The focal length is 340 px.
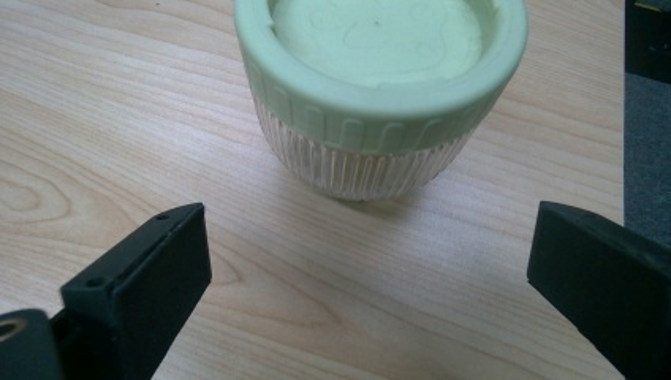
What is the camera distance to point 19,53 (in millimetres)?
172

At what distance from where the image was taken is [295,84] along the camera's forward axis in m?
0.08

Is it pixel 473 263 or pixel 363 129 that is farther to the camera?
pixel 473 263

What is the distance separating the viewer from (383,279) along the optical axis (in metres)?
0.13

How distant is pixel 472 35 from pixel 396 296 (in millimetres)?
93

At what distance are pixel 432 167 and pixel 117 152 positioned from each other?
0.13 metres

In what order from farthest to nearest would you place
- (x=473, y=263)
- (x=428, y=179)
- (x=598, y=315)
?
1. (x=473, y=263)
2. (x=428, y=179)
3. (x=598, y=315)

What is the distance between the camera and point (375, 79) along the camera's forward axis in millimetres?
92

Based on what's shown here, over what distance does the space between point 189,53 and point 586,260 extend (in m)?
0.19

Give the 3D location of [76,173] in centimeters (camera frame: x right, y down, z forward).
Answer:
(-11.0, -0.8, 14.6)

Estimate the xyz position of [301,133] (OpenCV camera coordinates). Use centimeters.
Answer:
(-0.9, -1.5, 9.2)

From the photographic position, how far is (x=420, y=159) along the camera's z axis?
0.314 ft

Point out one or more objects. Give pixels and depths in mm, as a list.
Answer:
- jar (380, 95): 77 mm

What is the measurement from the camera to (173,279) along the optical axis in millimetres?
72

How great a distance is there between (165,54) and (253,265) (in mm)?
122

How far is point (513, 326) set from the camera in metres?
0.13

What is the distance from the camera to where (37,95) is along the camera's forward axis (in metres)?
0.16

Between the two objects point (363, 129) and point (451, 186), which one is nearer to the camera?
point (363, 129)
